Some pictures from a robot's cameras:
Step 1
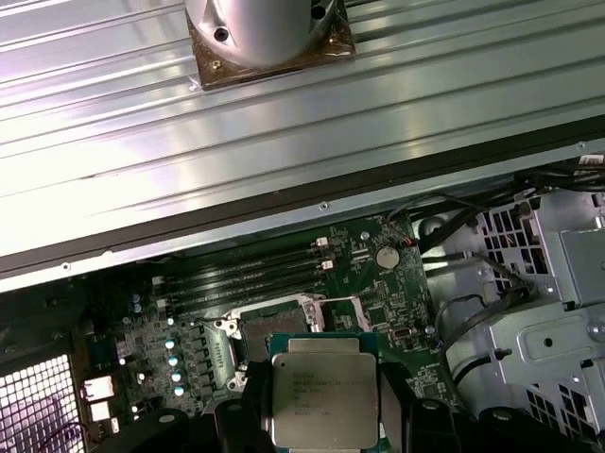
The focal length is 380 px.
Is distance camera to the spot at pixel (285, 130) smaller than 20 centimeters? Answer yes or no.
no
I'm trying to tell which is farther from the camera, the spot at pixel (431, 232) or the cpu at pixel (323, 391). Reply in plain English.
The spot at pixel (431, 232) is further.
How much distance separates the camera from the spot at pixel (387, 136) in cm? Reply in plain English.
It's about 37.1 centimeters away.
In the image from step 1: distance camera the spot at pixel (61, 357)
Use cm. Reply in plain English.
Roughly 29.3 centimeters.
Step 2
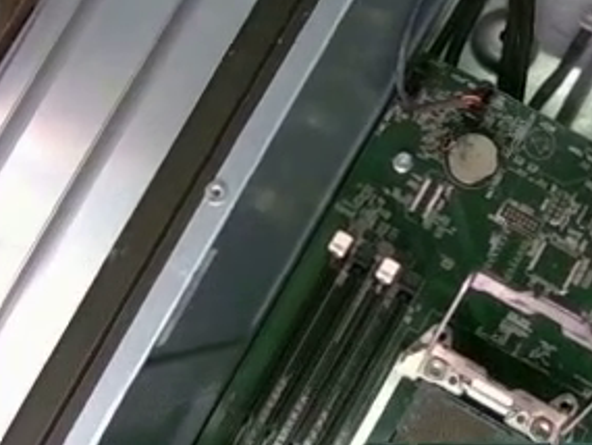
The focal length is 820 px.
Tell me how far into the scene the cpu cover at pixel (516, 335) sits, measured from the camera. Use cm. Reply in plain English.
Roughly 31.2 centimeters.
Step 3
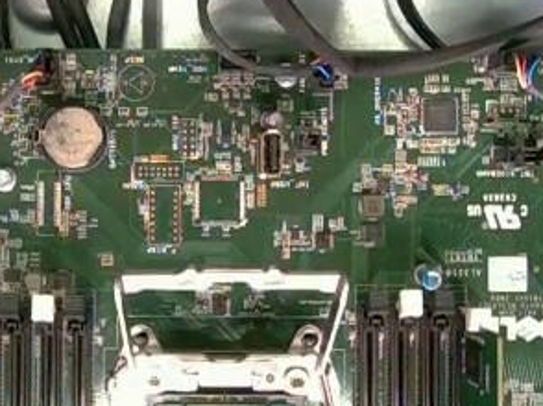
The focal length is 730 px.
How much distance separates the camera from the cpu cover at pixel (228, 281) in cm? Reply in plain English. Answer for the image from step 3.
It's roughly 24.5 centimeters from the lens.
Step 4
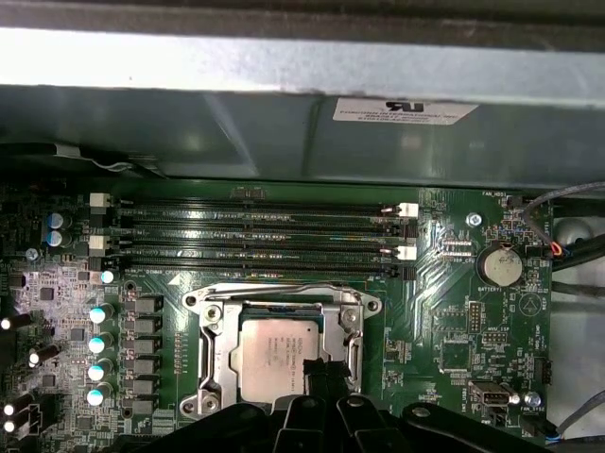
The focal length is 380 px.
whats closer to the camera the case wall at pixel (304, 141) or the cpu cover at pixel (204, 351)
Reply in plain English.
The case wall, by the look of it.
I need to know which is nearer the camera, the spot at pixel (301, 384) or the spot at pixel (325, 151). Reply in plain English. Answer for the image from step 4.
The spot at pixel (325, 151) is closer.
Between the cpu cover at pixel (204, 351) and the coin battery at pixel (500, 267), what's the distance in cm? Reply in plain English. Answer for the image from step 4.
It comes to 15.7 centimeters.
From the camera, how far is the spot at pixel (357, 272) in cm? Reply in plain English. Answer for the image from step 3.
It's 24.9 centimeters away.
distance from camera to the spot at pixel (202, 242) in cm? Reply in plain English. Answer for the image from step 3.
I'd estimate 24.4 centimeters.
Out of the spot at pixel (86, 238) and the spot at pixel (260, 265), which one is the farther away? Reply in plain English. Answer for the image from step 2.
The more distant is the spot at pixel (86, 238).
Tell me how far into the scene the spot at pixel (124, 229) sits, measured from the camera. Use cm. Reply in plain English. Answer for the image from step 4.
18.6 centimeters, roughly.
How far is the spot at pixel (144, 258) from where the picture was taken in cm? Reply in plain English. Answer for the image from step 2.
It's 18.5 centimeters away.
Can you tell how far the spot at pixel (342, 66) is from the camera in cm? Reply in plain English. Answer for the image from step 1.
Somewhere near 37.8 centimeters.
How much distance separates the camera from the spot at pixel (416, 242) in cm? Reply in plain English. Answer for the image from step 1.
I'd say 33.3 centimeters.
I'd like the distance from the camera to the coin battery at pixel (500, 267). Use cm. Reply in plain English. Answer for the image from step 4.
The camera is 19.1 centimeters from the coin battery at pixel (500, 267).
